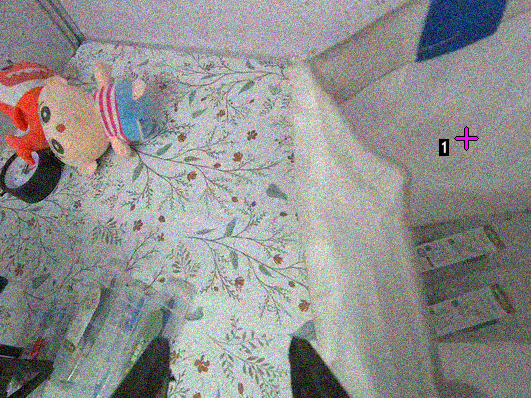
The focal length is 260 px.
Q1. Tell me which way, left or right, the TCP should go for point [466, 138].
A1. right

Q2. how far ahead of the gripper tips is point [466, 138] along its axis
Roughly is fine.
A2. approximately 15 centimetres

